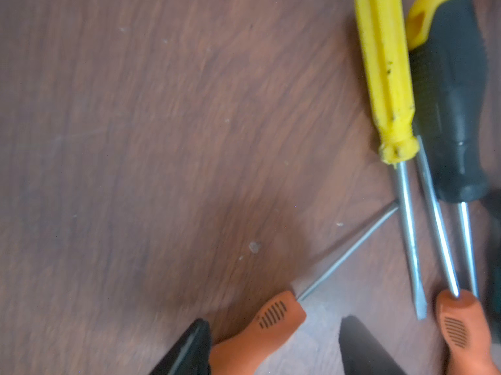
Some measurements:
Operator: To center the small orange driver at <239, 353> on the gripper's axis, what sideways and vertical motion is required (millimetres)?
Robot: left: 17mm; down: 16mm
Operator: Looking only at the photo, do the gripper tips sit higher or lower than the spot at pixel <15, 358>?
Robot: higher
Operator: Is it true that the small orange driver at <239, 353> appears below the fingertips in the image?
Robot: yes
